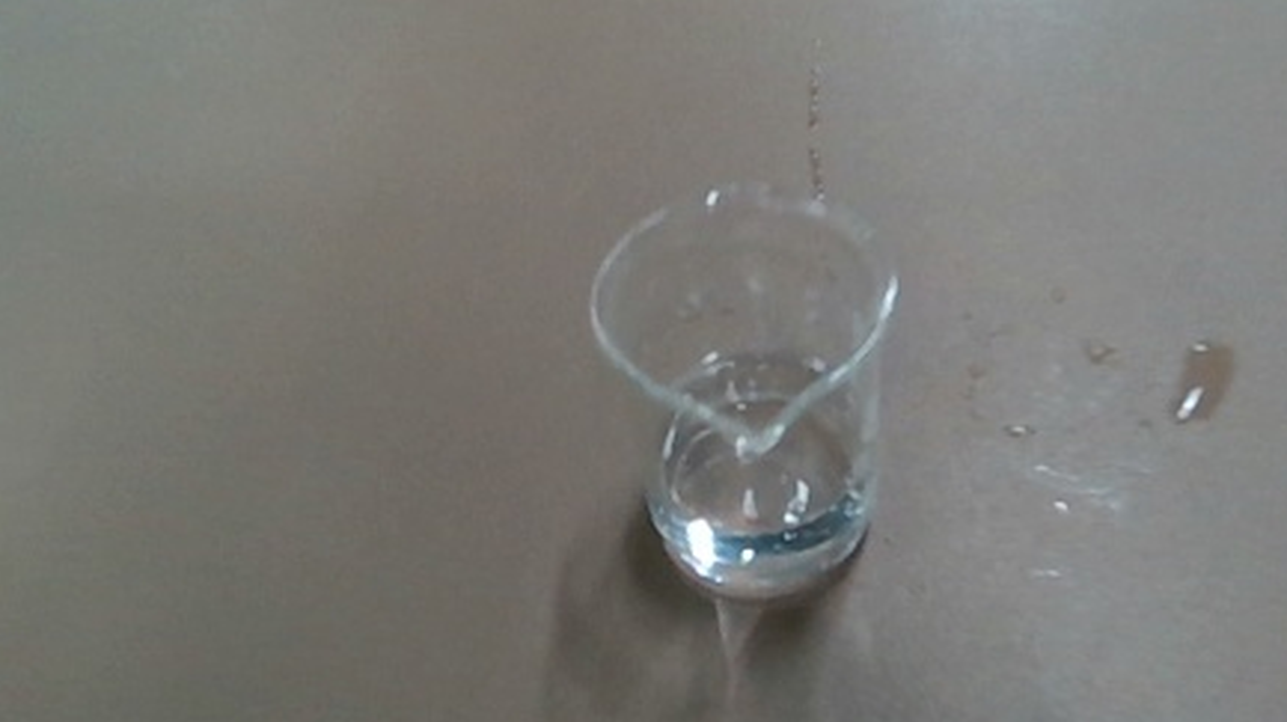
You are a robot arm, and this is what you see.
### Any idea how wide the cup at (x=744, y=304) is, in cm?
about 5.1 cm

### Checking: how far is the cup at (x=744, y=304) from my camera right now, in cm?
about 25.8 cm

